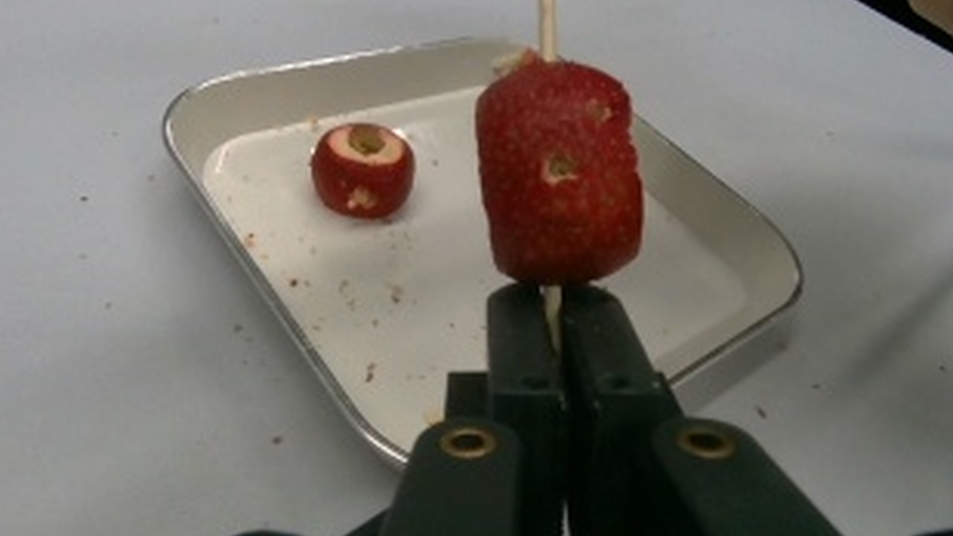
- Toward the red cored fruit at (362, 161) in the image: is the metal tray at (374, 288) moved up or down?
- Up.
- left or right: which way does the red cored fruit at (362, 161) go to reach the red hawthorn-like fruit at (553, 118)?
- Right.
- Taking the metal tray at (374, 288) as the reference point, is the red hawthorn-like fruit at (553, 118) to the right or to the left in the picture?
- Right.
- Looking at this image, is the red cored fruit at (362, 161) too wide for a gripper whose fingers open to 5 cm?
- No.
- Does sliding the metal tray at (374, 288) across to the red hawthorn-like fruit at (553, 118) bring it closer to the camera or take it farther from the camera?
- Closer.
- The red hawthorn-like fruit at (553, 118) is the goal; which way does the red cored fruit at (362, 161) move relative to the camera: farther or closer?
- Closer.
- As seen in the frame, should the metal tray at (374, 288) be carried up or down to reach the red hawthorn-like fruit at (553, 118)?
- Up.
